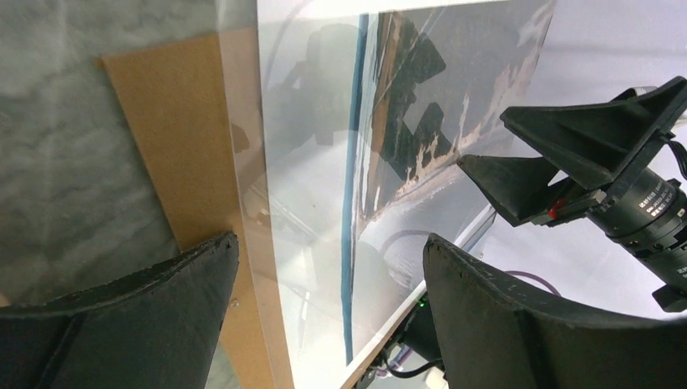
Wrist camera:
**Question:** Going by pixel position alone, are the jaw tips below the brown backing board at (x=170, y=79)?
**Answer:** yes

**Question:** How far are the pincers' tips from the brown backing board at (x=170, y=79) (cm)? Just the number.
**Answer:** 8.3

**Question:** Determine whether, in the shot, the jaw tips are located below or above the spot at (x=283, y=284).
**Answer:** above

